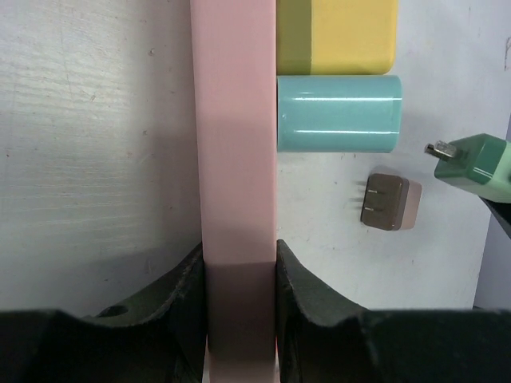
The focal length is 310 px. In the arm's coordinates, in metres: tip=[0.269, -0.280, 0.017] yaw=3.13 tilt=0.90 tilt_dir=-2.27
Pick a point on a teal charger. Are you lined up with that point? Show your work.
Teal charger: pixel (329, 113)
Where the gripper would land if lowered straight down: (227, 237)
Offset right in the image: about 0.008 m
Offset up in the image: about 0.060 m
Image right, in the arm's axes = (cos(yaw), sin(yaw)) = (cos(3.13), sin(3.13)) = (-1.000, 0.012)
Image up, in the arm's axes = (-sin(yaw), cos(yaw)) = (-0.012, -1.000)
Move = offset right * image right + offset up * image up = 0.008 * (-1.000, 0.012) + 0.060 * (-0.012, -1.000) = (-0.009, -0.060) m
Target = tip + move = (0.269, -0.280) + (-0.009, -0.060) = (0.260, -0.340) m
Distance to move = sqrt((-0.009)^2 + (-0.060)^2) = 0.061 m
Lined up (within 0.02 m)? 0.061 >= 0.02, so no
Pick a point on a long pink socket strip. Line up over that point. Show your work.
Long pink socket strip: pixel (233, 31)
Where the gripper would land if lowered straight down: (227, 237)
Offset right in the image: about -0.023 m
Offset up in the image: about 0.085 m
Image right, in the arm's axes = (cos(yaw), sin(yaw)) = (cos(3.13), sin(3.13)) = (-1.000, 0.012)
Image up, in the arm's axes = (-sin(yaw), cos(yaw)) = (-0.012, -1.000)
Move = offset right * image right + offset up * image up = -0.023 * (-1.000, 0.012) + 0.085 * (-0.012, -1.000) = (0.022, -0.085) m
Target = tip + move = (0.269, -0.280) + (0.022, -0.085) = (0.291, -0.365) m
Distance to move = sqrt(0.022^2 + (-0.085)^2) = 0.088 m
Already lined up (within 0.02 m)? 0.088 >= 0.02, so no
